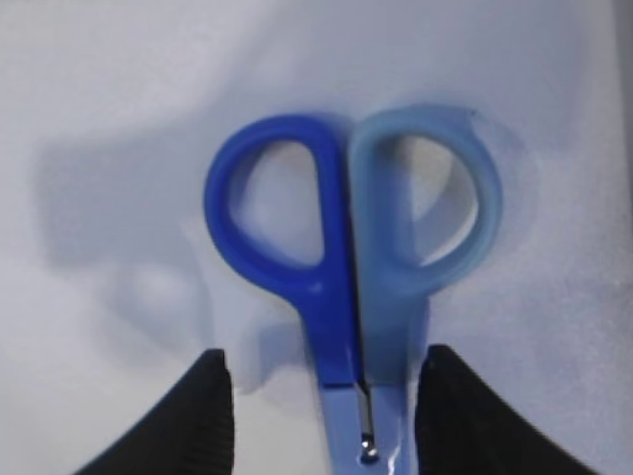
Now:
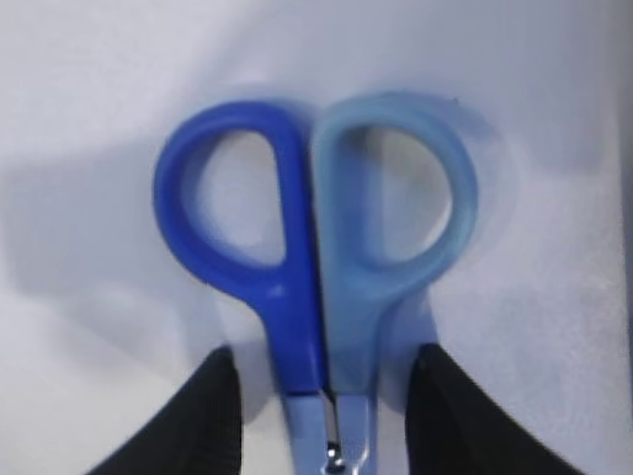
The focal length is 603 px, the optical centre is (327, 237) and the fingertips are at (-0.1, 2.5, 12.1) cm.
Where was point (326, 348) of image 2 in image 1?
[361, 343]
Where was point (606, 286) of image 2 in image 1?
[620, 283]
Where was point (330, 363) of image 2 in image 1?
[364, 357]
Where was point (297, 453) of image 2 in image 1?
[332, 444]
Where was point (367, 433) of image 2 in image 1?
[399, 425]
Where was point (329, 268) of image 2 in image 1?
[363, 268]
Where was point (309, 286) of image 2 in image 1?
[346, 284]
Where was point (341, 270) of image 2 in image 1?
[374, 269]
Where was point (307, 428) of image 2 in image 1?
[342, 420]
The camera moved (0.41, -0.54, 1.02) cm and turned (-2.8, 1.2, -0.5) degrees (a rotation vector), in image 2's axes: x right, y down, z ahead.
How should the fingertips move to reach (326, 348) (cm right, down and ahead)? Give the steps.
Same point in image 1: (361, 343)
Lens distortion: small
Corrected for the turn = (361, 343) rotated by (2.8, -1.2, 0.5) degrees = (347, 313)
Disparity in y = 313 - 348 = -35 px
Pixels from centre = 313 - 237 = 76 px
Depth = (focal length × move down - pixels from centre × move ahead) / disparity = (603 × (-0.54) - 76 × 1.02) / (-35) = (-325.62 - 77.52) / (-35) = -403.14 / (-35) = 11.5 cm
Right of the camera = (x - centre x) × depth / focal length = (326 - 327) × 11.5 / 603 = 0.0 cm
Down from the camera = (y - centre y) × depth / focal length = (348 - 237) × 11.5 / 603 = 2.1 cm
Offset = (right, down, depth) - fingertips = (0.0, 2.1, 11.5) - (-0.1, 2.5, 12.1) = (0.1, -0.4, -0.6) cm
Would the fingertips close on that exact spot? yes
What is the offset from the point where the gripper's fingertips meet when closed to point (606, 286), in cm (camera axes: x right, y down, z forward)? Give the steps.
Same point in image 1: (620, 283)
Lens distortion: small
Corrected for the turn = (620, 283) rotated by (2.8, -1.2, 0.5) degrees = (604, 256)
Disparity in y = 256 - 286 = -30 px
Pixels from centre = 256 - 237 = 19 px
Depth = (focal length × move down - pixels from centre × move ahead) / disparity = (603 × (-0.54) - 19 × 1.02) / (-30) = (-325.62 - 19.38) / (-30) = -345 / (-30) = 11.5 cm
Right of the camera = (x - centre x) × depth / focal length = (606 - 327) × 11.5 / 603 = 5.3 cm
Down from the camera = (y - centre y) × depth / focal length = (286 - 237) × 11.5 / 603 = 0.9 cm
Offset = (right, down, depth) - fingertips = (5.3, 0.9, 11.5) - (-0.1, 2.5, 12.1) = (5.4, -1.6, -0.6) cm
Would the fingertips close on that exact spot? no
